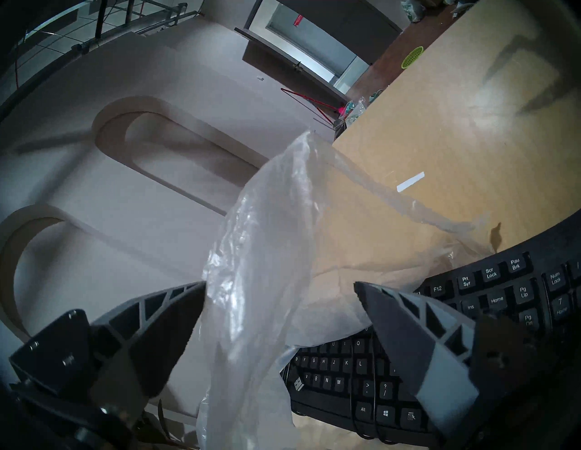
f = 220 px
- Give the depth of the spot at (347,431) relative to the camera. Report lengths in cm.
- That's 18.6 cm.
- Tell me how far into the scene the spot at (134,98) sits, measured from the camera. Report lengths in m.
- Somewhere near 1.702 m.
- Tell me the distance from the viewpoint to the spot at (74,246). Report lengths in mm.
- Roughly 1214 mm from the viewpoint.
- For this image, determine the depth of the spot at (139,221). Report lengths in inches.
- Looks like 52.2 in.
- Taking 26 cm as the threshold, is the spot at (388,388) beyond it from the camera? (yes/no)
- no
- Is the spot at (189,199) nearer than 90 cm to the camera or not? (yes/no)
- no
